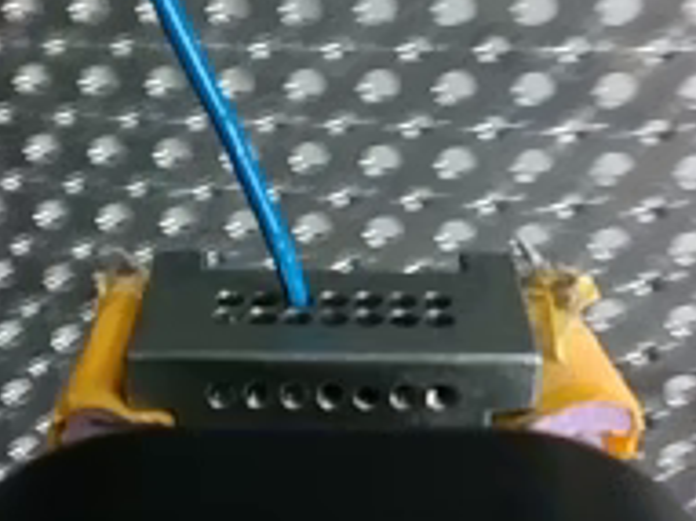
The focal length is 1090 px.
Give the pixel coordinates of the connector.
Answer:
[326, 333]

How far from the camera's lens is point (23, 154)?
0.320 metres

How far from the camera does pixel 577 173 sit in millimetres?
289

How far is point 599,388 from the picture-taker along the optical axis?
0.387 ft

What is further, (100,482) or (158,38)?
(158,38)

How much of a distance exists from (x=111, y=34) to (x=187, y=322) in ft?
0.669

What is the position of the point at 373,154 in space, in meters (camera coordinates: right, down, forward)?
(0.007, -0.029, 0.296)

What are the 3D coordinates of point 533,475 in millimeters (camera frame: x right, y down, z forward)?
(14, 16, 83)

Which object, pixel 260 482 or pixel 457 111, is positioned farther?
pixel 457 111

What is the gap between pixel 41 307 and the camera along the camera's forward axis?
0.337 meters

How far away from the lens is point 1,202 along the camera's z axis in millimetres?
327

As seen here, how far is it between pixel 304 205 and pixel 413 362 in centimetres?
19.7

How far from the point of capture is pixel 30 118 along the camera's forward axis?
12.45 inches

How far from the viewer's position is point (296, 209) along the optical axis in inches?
12.09

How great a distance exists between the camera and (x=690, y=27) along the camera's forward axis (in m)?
0.271

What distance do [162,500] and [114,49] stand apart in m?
0.242

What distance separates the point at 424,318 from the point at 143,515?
0.152 feet
